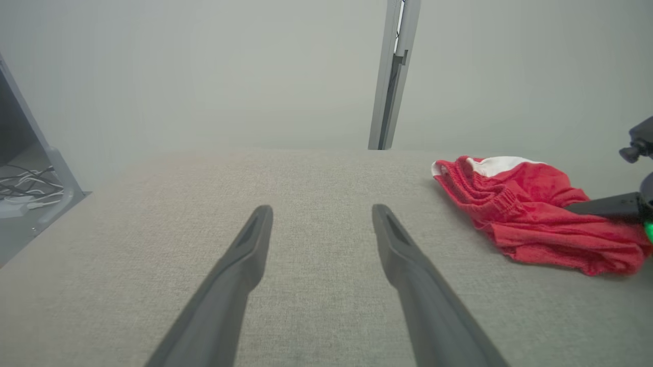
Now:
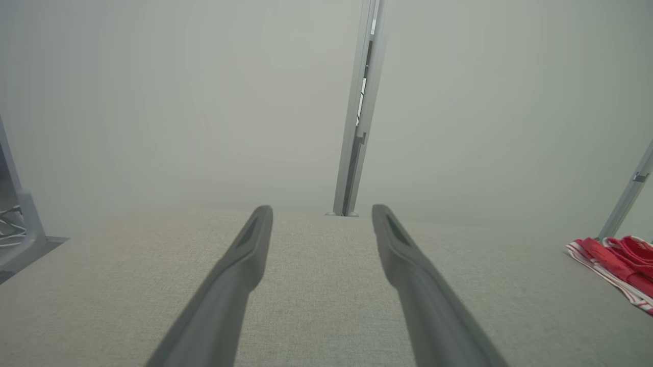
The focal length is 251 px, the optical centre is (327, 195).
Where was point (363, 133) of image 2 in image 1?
[405, 50]
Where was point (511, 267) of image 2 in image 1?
[598, 199]
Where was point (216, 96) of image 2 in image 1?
[229, 17]
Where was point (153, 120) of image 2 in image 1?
[164, 55]
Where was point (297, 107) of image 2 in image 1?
[324, 22]
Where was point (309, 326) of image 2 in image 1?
[375, 270]
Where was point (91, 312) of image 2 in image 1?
[127, 260]
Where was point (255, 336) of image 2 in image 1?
[314, 281]
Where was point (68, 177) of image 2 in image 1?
[89, 128]
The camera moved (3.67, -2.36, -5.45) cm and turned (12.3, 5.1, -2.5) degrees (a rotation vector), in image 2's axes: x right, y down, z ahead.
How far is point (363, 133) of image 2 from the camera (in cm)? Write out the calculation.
Same point in image 1: (405, 50)
Lens distortion: small
Corrected for the turn = (405, 50) rotated by (-12.3, -5.1, 2.5) degrees = (380, 120)
Parallax in x = 380 - 363 = 17 px
Pixels from centre = 380 - 327 = 53 px
Depth = (focal length * move right - pixels from centre * move ahead) / parallax = (251 * 3.67 - 53 * (-5.45)) / 17 = (921.17 - (-288.85)) / 17 = 1210.02 / 17 = 71.2 cm
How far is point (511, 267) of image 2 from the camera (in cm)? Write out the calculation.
Same point in image 1: (598, 199)
Lens distortion: too large to triangulate
Estimated depth ~ 39.1 cm
